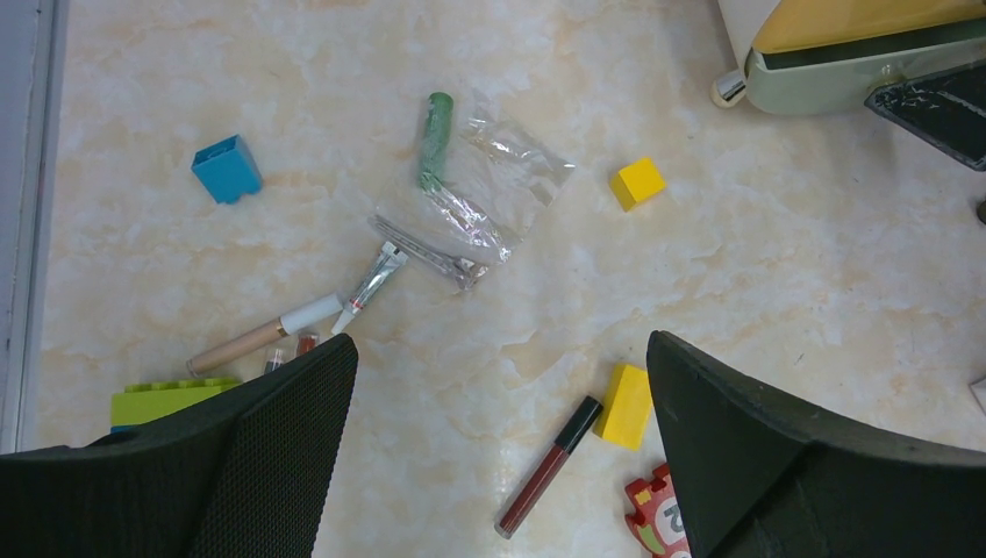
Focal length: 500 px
Q1. Planning a pinch grasp: is the blue block at (223,167) narrower than the 1.9 in finger gap?
A1. yes

